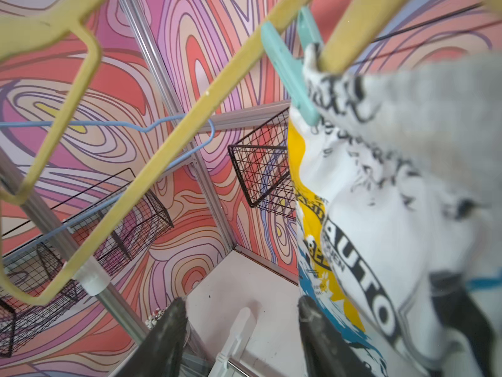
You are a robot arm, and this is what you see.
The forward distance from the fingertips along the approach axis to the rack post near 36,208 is 13.5 centimeters.
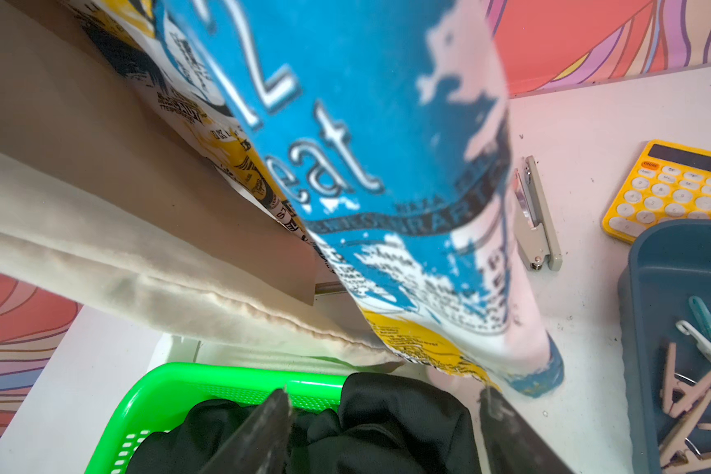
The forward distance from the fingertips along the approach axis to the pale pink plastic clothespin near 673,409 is 9.3 centimeters.
